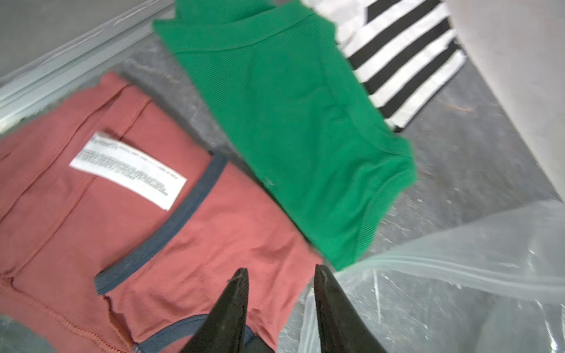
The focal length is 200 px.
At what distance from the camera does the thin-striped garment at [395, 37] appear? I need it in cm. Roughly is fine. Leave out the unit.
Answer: 30
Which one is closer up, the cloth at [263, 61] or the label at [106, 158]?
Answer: label
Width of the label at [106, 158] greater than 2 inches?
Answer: No.
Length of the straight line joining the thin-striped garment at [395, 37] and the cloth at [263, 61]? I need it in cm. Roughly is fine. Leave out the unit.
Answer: 22
